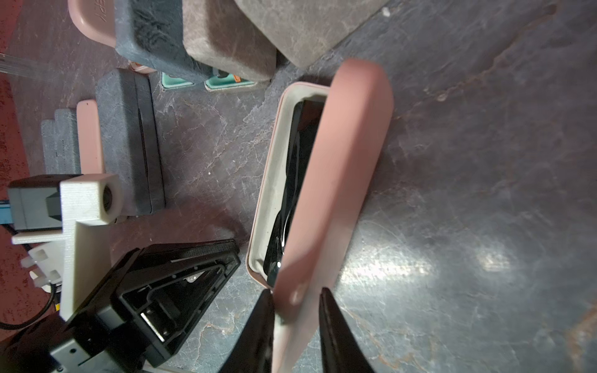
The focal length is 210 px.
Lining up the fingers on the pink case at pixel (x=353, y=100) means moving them 2.0 centimeters to the right and 7.9 centimeters up.
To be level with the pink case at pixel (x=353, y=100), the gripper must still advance 1.6 centimeters.
